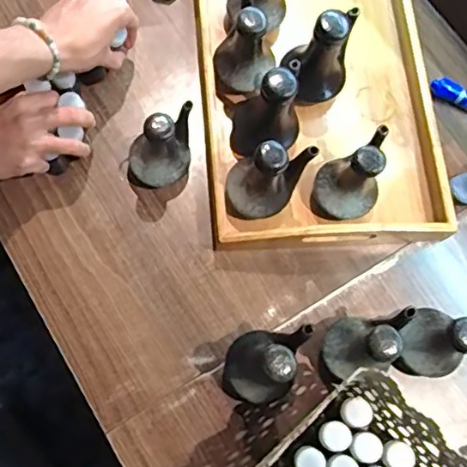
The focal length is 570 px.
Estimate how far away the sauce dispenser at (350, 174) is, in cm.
58.6
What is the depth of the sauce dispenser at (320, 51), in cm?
62.3
